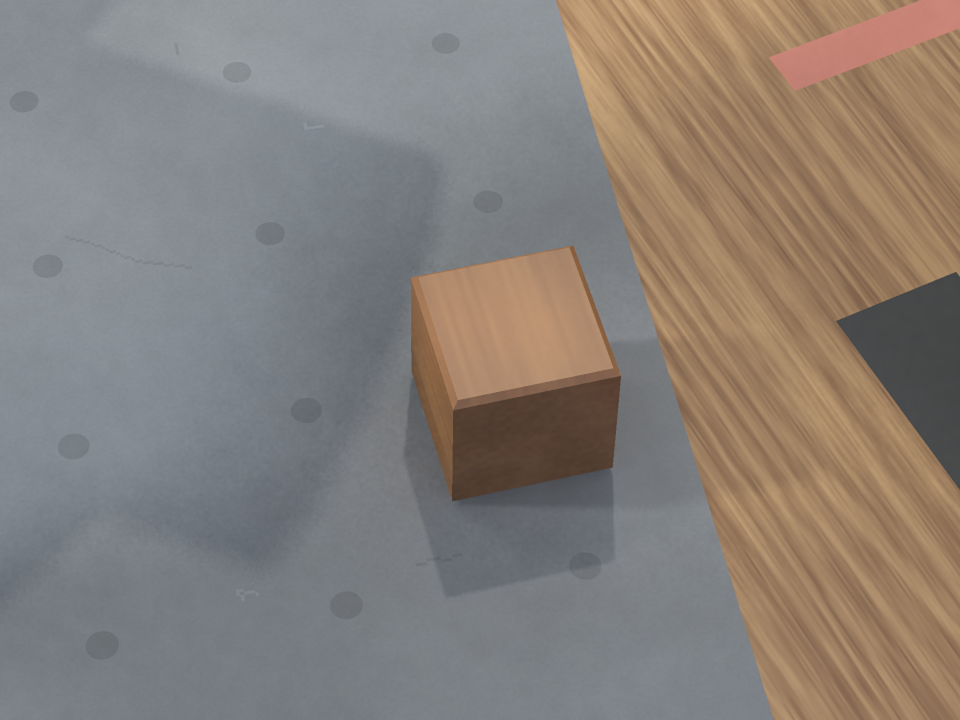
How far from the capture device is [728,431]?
1.973ft

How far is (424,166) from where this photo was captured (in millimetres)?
644

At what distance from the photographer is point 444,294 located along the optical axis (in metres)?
0.578

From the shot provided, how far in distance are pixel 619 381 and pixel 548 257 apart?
3.3cm

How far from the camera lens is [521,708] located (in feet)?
1.837

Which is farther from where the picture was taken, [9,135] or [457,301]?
[9,135]

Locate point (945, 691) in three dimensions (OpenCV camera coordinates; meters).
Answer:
(0.093, 0.066, 0.564)

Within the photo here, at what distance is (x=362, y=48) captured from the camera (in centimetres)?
66.6

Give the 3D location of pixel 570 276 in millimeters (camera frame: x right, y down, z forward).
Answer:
(19, -17, 581)

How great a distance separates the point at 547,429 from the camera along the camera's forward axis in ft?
1.890

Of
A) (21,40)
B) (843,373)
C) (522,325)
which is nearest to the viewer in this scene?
(522,325)

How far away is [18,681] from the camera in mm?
562

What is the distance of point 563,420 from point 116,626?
3.90 inches

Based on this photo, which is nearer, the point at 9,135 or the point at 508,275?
the point at 508,275

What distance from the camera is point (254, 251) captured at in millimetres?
629

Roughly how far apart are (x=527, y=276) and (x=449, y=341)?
0.076 ft

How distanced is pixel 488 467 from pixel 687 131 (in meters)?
0.113

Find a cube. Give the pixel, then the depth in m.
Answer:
(514, 372), 0.566 m
